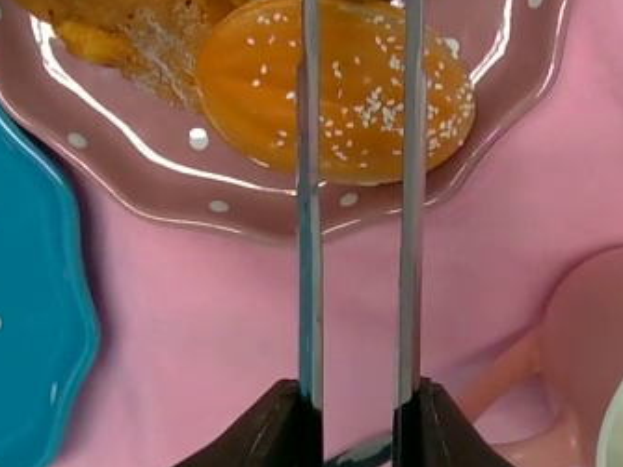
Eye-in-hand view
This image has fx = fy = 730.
The depth of the pink dotted plate located at (530, 67) exceeds that of the surface at (542, 466) by 4.6 cm.
From the camera's viewpoint, the farther of the sesame pastry located at (337, 84) and the surface at (0, 155) is the surface at (0, 155).
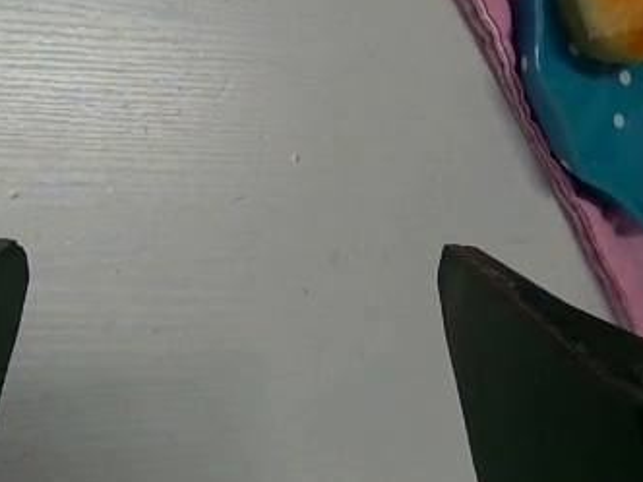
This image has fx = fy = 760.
The depth of the surface at (607, 80) exceeds that of the surface at (376, 339) by 5.2 cm.
From the camera's viewpoint, the farther of the surface at (423, 382) and the surface at (84, 10) is the surface at (423, 382).
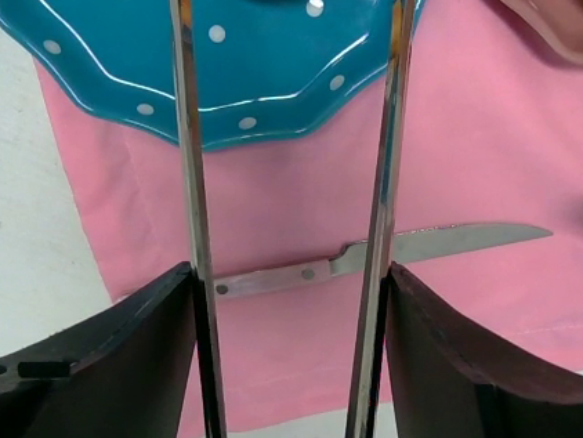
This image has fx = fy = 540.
The depth of the surface at (499, 242) exceeds that of the blue plate located at (134, 55) by 3.8 cm.
From the camera's viewpoint, the farther of the surface at (413, 306) and the surface at (301, 348) is the surface at (301, 348).
